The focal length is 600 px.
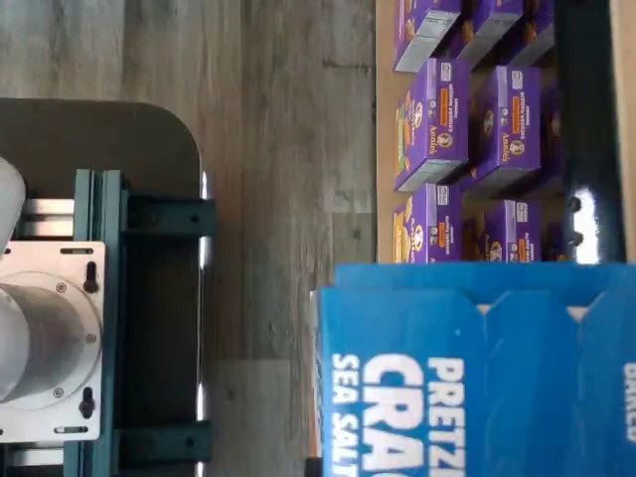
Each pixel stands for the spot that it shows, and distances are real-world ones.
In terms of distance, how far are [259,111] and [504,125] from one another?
0.430 m

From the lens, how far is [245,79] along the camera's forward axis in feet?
3.387

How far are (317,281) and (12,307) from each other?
613mm

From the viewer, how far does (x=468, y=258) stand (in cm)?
89.3

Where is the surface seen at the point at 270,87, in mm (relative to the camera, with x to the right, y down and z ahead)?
(-96, -278, 1036)

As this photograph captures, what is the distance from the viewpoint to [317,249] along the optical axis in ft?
3.318

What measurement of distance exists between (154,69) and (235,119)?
15.8 centimetres

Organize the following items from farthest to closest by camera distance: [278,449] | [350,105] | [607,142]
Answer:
[350,105] > [278,449] > [607,142]

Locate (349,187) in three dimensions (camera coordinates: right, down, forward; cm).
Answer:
(3.9, -10.7, 103.2)

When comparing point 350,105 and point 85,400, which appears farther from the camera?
point 350,105

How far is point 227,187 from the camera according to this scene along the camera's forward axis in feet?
3.298

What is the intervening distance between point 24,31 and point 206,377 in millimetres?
645

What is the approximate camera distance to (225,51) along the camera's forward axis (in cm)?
103.5

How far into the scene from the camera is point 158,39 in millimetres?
1023

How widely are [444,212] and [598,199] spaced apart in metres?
0.429

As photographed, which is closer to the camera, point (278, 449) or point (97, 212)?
point (97, 212)

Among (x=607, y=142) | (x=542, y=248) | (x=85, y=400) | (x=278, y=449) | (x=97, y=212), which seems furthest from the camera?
(x=278, y=449)

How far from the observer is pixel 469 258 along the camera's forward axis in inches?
34.99

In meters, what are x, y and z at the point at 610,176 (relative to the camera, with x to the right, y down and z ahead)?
(0.154, -0.039, 0.327)

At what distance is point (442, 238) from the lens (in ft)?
2.496

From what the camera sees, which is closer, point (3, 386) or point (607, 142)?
point (607, 142)

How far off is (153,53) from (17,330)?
0.720m

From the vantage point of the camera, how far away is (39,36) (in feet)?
3.281
